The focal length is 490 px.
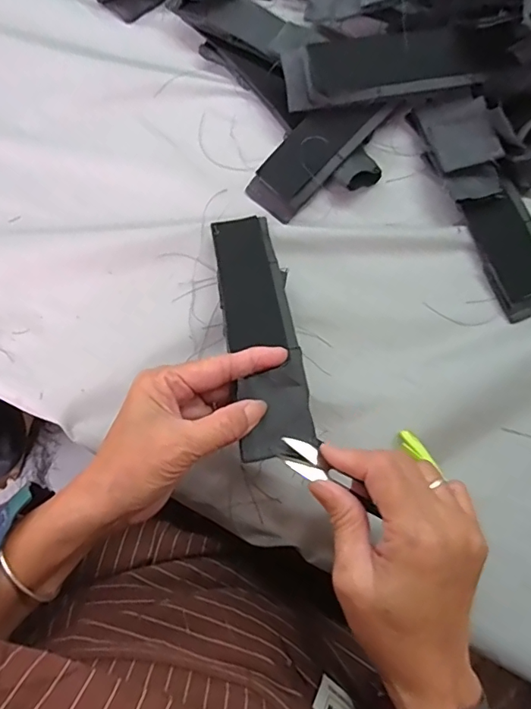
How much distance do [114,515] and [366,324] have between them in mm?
231

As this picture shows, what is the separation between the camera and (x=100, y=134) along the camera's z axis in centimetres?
41.3

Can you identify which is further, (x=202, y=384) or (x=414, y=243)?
(x=414, y=243)

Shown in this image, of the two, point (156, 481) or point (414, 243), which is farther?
point (414, 243)

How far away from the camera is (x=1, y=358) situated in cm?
37.9

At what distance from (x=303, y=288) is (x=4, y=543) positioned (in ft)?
0.858

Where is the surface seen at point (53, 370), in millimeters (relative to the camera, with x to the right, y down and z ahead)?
(-162, 12, 378)

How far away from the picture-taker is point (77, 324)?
1.266 ft

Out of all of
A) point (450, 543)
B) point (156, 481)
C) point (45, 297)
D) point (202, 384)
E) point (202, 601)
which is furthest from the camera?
point (45, 297)

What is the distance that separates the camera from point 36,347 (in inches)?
15.07

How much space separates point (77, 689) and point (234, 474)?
0.582ft

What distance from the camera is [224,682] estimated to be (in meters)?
0.295

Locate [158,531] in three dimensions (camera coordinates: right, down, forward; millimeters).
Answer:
(-86, 142, 397)

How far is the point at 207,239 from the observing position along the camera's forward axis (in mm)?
395

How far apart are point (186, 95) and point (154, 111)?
1.27 inches

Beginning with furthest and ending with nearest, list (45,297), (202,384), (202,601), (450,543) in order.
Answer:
(45,297) → (202,601) → (202,384) → (450,543)

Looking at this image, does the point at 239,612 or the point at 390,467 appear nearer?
the point at 390,467

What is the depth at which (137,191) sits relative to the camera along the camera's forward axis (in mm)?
405

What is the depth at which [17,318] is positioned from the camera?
1.267 feet

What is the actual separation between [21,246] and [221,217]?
16.1cm

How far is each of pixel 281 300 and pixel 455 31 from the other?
0.866 ft

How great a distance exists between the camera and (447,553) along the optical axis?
236mm

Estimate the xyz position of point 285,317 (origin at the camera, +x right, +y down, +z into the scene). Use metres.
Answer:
(0.014, -0.025, 0.338)
